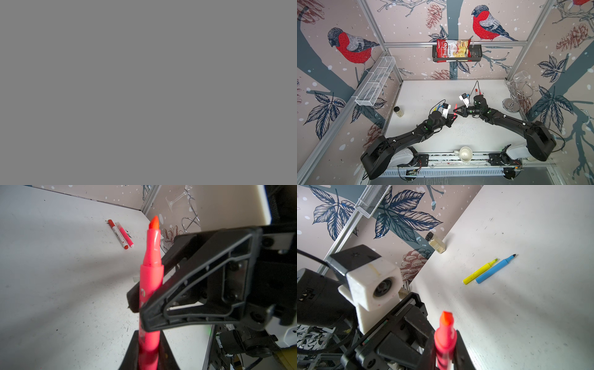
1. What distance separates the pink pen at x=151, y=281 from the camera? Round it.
0.06 m
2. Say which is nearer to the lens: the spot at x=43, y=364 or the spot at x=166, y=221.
the spot at x=43, y=364
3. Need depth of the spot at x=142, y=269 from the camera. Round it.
0.06 m
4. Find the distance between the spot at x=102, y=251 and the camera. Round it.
0.33 m
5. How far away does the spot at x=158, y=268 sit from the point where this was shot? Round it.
0.06 m
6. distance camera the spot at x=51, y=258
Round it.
0.24 m
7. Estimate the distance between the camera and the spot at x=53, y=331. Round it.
0.18 m
